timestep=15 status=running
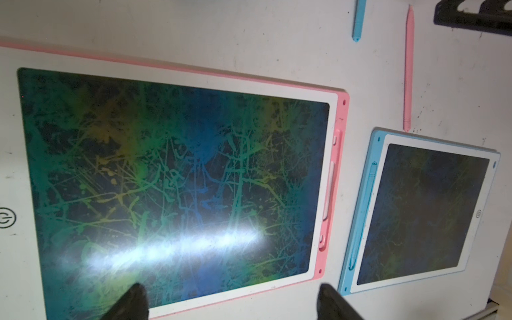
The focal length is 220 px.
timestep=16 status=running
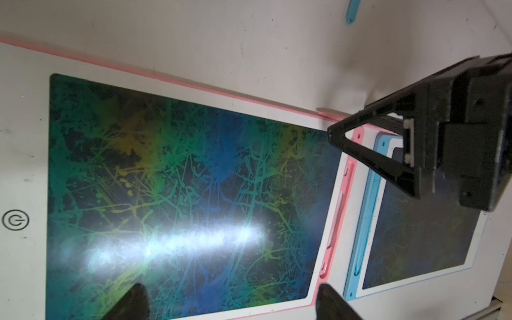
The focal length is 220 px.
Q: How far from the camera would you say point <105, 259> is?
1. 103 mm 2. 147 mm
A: 2. 147 mm
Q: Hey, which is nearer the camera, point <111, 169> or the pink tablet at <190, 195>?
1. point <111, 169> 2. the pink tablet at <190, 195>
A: 1. point <111, 169>
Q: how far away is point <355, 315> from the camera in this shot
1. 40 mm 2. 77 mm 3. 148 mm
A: 2. 77 mm
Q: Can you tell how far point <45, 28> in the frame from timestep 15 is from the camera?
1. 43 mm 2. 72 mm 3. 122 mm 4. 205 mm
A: 3. 122 mm
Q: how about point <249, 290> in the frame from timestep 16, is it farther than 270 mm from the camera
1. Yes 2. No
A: 2. No
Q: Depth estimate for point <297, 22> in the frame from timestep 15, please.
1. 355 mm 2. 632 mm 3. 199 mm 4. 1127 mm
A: 3. 199 mm
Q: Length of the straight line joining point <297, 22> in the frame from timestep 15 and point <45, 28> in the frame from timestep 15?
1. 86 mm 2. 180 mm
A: 2. 180 mm
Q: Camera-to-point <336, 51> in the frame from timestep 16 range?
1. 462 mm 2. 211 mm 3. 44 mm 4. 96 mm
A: 2. 211 mm
